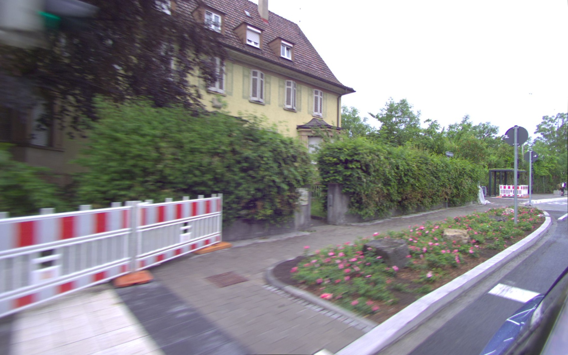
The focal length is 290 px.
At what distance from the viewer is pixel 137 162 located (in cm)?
492

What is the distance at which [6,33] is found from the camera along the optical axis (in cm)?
157

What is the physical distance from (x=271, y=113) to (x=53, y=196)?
13.1 metres

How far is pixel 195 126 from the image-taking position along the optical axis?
5.63 m

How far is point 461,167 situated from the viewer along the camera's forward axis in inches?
578

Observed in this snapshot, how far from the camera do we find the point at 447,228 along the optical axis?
7.33 m

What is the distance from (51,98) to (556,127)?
7102 centimetres

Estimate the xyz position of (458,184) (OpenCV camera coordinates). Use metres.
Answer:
(9.14, 0.50, 15.04)

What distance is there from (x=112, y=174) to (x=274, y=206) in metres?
3.52

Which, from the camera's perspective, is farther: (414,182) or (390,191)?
(414,182)

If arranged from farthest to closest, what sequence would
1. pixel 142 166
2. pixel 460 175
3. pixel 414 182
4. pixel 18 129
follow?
1. pixel 460 175
2. pixel 414 182
3. pixel 18 129
4. pixel 142 166

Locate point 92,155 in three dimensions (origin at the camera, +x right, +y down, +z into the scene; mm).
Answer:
(-3099, -301, 4856)

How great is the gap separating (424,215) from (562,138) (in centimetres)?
6066

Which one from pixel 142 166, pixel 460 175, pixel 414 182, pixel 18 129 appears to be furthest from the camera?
pixel 460 175

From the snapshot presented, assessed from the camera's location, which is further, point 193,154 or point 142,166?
point 193,154

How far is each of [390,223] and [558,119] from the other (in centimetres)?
6470

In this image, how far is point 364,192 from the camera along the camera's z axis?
9437 mm

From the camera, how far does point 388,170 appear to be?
10.0 m

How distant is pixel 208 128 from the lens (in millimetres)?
6039

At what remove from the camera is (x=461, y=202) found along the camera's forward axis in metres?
15.1

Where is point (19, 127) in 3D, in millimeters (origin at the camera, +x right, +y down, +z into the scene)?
(-7529, -1304, 8469)

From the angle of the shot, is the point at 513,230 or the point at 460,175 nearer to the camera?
the point at 513,230

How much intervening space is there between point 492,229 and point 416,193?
3581mm
